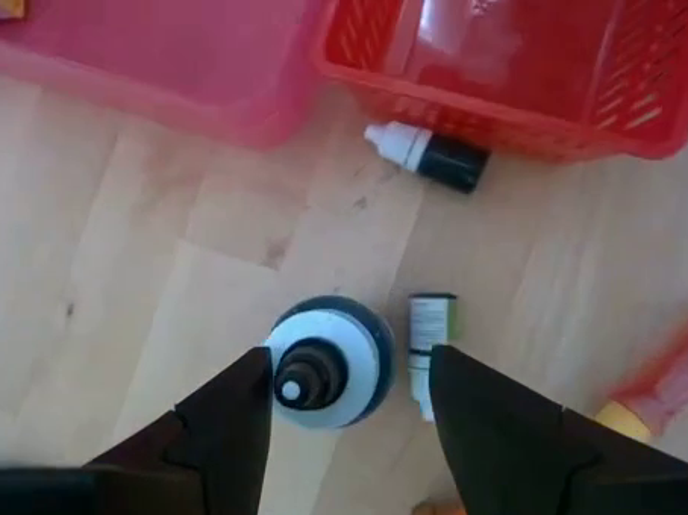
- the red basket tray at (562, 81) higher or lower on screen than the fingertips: higher
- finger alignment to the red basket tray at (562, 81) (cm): 9 right, then 6 up
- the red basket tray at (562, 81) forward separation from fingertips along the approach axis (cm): 12
